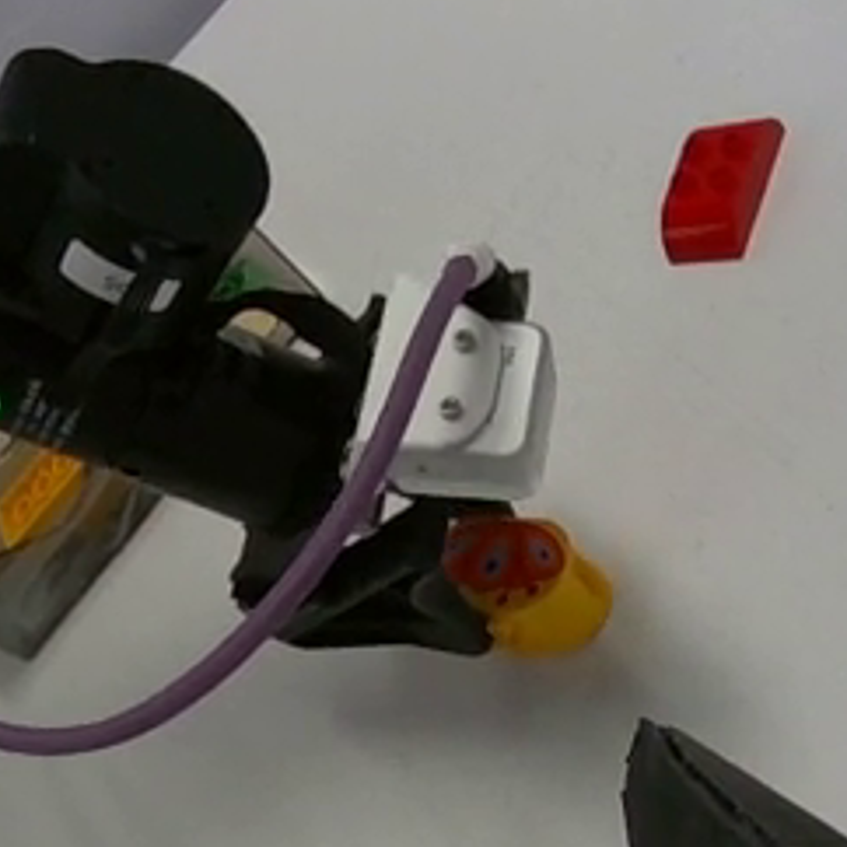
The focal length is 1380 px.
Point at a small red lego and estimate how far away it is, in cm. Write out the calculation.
Position in the image: (726, 162)
Endpoints: (692, 260), (738, 124)
Size in the image = sqrt((738 - 692)^2 + (260 - 124)^2) = 144 px
Real size ≈ 5.6 cm
Distance = focal length * real size / size in the image = 1380 * 5.6 / 144 = 53.7 cm
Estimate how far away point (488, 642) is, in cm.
48.8
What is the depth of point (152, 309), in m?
0.36
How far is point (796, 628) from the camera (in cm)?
44.7
